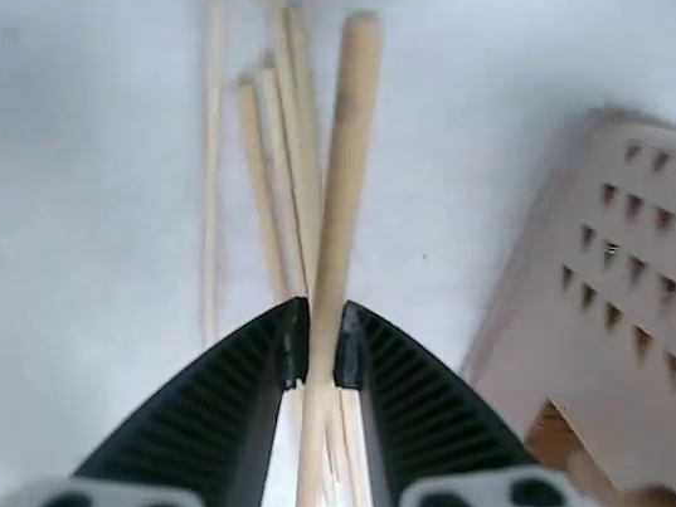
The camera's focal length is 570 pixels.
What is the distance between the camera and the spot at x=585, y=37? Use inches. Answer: The spot at x=585, y=37 sits about 8.1 inches away.
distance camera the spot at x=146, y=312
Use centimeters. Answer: Looks like 22.9 centimeters.
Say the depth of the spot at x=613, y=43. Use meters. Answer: It's 0.206 meters away.
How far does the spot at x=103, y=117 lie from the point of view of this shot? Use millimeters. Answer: 199 millimeters from the camera.
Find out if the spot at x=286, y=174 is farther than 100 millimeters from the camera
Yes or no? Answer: Yes.
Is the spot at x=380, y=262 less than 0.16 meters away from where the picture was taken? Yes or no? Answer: No.
